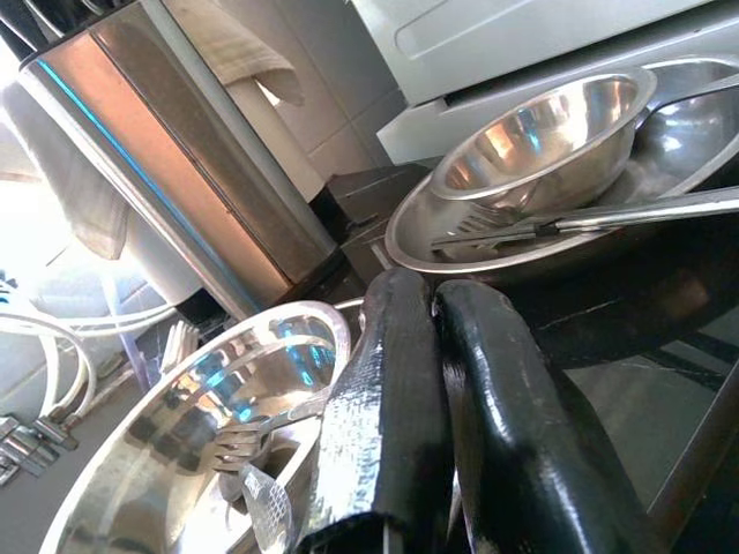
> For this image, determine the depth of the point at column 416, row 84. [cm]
roughly 52.1 cm
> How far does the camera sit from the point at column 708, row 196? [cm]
roughly 14.6 cm
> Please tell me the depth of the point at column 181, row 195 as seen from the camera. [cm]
roughly 34.3 cm
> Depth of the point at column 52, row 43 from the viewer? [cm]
roughly 30.0 cm
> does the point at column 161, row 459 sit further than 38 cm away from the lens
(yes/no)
no
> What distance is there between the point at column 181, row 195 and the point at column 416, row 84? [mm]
roughly 305 mm
